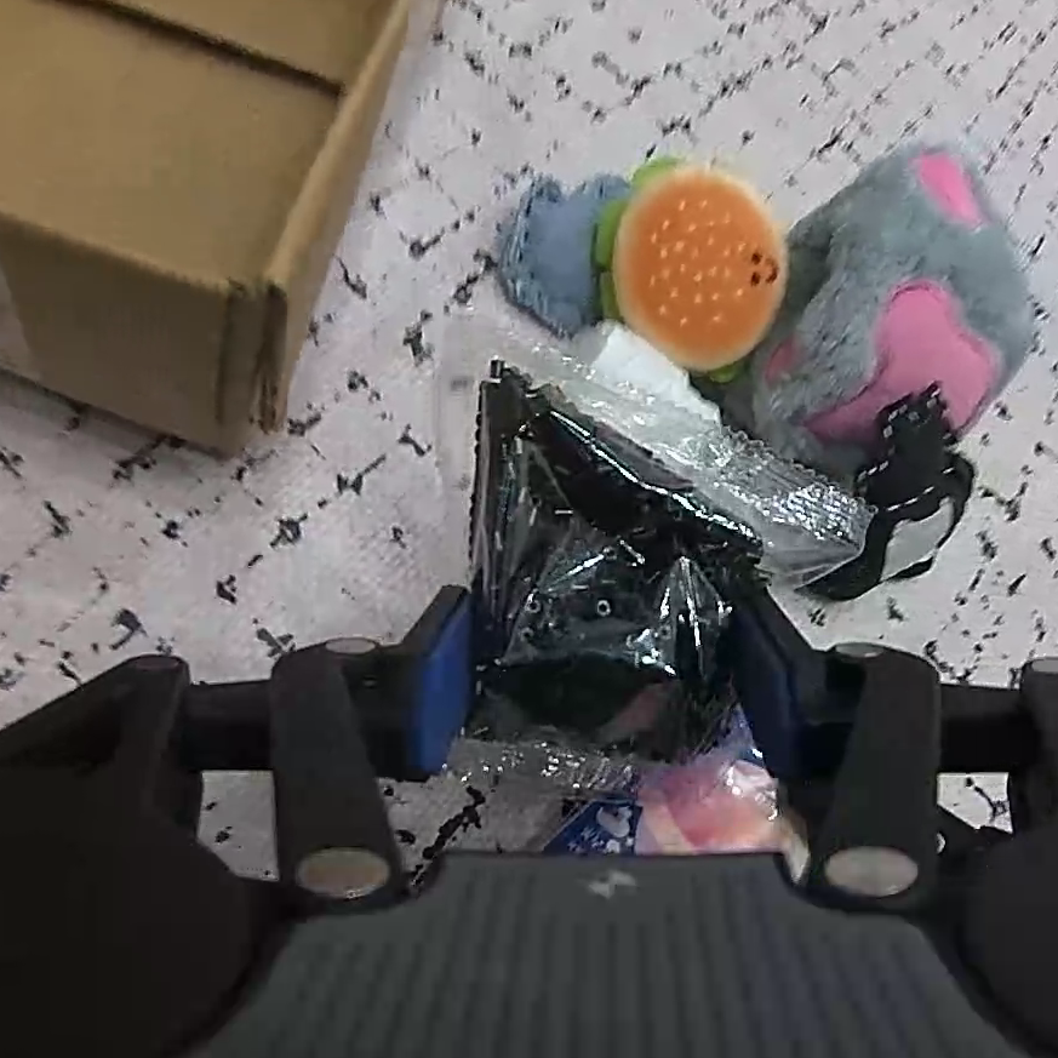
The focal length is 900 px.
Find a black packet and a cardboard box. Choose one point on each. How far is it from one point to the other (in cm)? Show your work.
Black packet: at (606, 572), depth ≈ 14.1 cm
Cardboard box: at (47, 74), depth ≈ 21.0 cm
Gap in the image plane ≈ 19.9 cm
Depth gap = 21.0 - 14.1 = 6.9 cm
Total distance = sqrt(gap in the image plane^2 + depth gap^2) = sqrt(19.9^2 + 6.9^2) = 21.1 cm
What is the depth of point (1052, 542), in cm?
29.1
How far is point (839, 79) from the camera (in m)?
0.35
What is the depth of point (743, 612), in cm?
13.5
